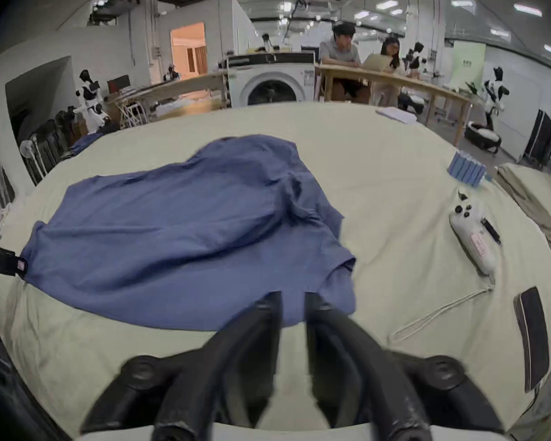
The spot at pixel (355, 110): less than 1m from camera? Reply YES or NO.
YES

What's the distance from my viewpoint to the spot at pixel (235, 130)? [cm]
54.7cm

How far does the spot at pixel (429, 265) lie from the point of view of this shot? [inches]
7.5in

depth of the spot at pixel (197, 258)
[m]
0.220m

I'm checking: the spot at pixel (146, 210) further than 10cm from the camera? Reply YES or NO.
YES

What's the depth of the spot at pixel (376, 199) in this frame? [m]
0.284m

